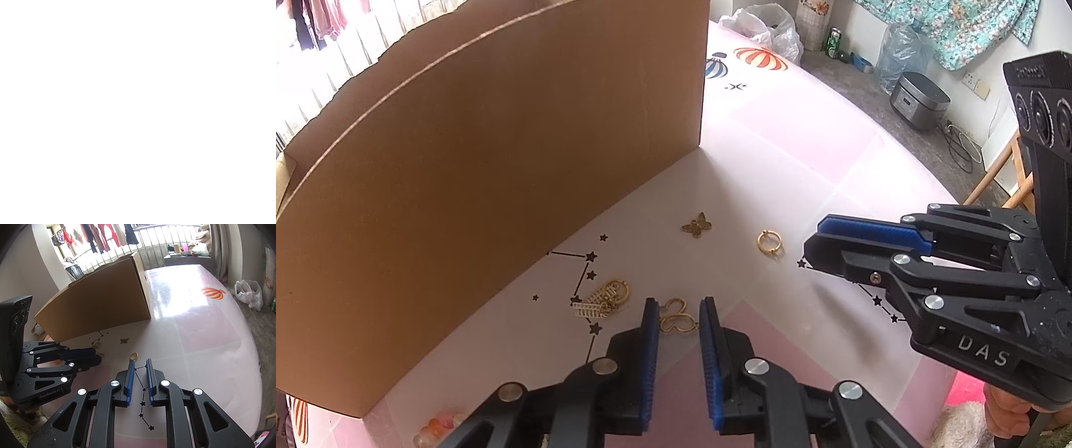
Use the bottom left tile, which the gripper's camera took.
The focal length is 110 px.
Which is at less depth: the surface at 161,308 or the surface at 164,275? the surface at 161,308
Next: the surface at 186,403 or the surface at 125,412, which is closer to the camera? the surface at 186,403
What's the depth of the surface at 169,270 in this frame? roughly 38.6 centimeters
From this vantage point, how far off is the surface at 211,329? roughly 15.4 centimeters
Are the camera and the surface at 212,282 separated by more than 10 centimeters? yes
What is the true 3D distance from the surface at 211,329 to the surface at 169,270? roughly 36.1 centimeters
